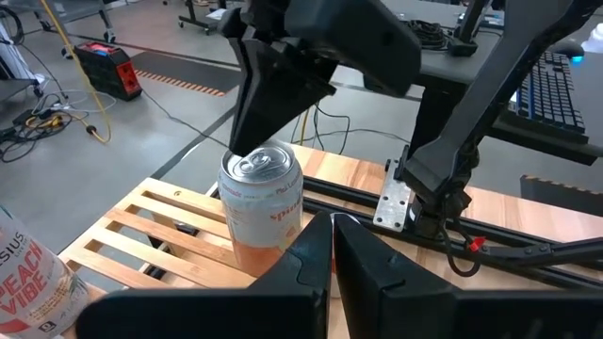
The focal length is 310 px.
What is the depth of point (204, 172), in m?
1.92
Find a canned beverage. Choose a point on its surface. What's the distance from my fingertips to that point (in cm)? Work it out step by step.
Where the fingertips would meet: pixel (332, 225), depth: about 11.0 cm
Canned beverage: pixel (260, 178), depth: about 21.5 cm
Forward = object depth - fingertip depth = 21.5 - 11.0 = 10.5 cm
Right of the fingertips: about -4.1 cm
Down from the fingertips: about -1.5 cm
Distance = sqrt(forward^2 + right^2 + down^2) = sqrt(10.5^2 + (-4.1)^2 + (-1.5)^2) = 11.4 cm
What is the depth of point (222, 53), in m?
3.38
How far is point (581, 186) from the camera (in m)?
1.83
